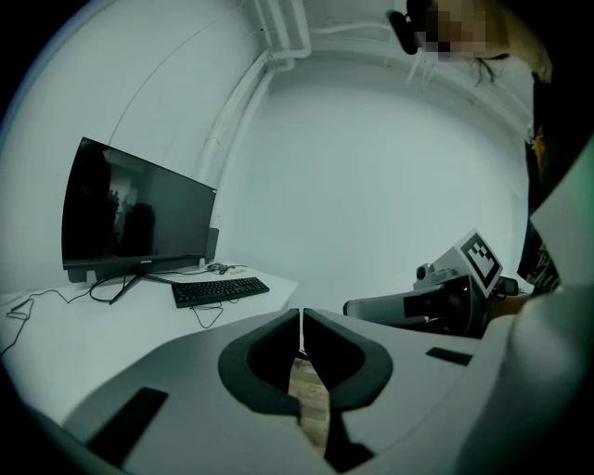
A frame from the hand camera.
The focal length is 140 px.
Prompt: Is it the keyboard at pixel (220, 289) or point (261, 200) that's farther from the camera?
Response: Point (261, 200) is the farther one.

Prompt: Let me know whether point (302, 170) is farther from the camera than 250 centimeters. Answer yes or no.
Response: No

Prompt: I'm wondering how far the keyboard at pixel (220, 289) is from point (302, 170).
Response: That's roughly 96.9 centimeters.

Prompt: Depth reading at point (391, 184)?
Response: That's 87.3 centimeters.

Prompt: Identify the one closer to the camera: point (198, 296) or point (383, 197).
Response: Point (198, 296) is in front.

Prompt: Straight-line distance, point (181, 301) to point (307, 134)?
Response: Just about 136.0 centimeters.

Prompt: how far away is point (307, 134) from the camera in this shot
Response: Depth: 102.3 centimeters.

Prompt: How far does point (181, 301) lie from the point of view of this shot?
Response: The camera is 37.4 centimeters from point (181, 301).

